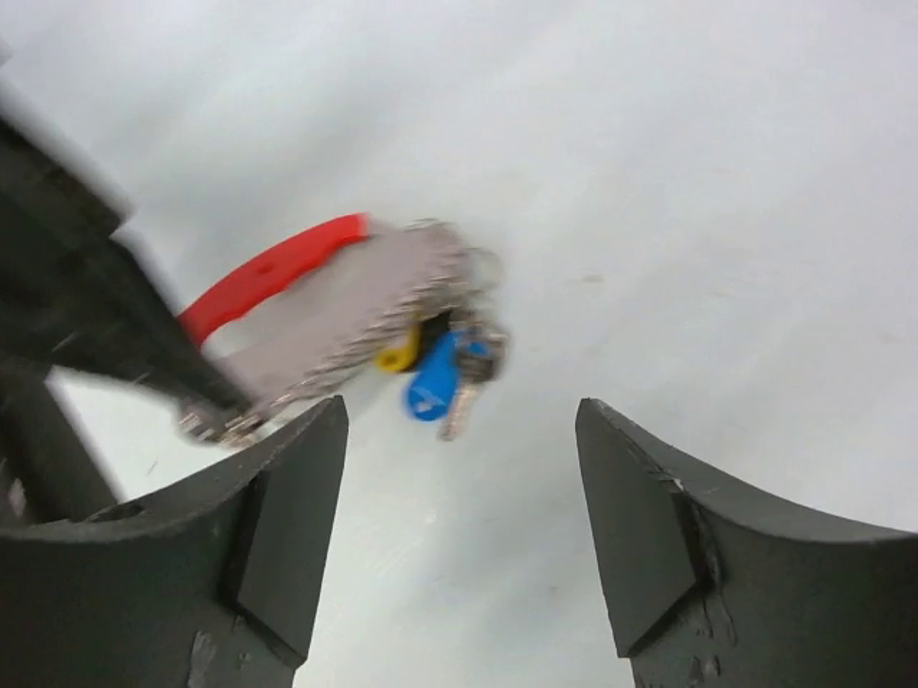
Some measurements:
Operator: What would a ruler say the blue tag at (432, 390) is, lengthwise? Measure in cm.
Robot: Roughly 4 cm at its longest.
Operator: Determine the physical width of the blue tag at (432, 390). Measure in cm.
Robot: Probably around 2 cm.
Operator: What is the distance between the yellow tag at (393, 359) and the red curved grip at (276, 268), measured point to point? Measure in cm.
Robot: About 7 cm, straight-line.
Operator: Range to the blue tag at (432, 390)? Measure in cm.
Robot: 26 cm, roughly.
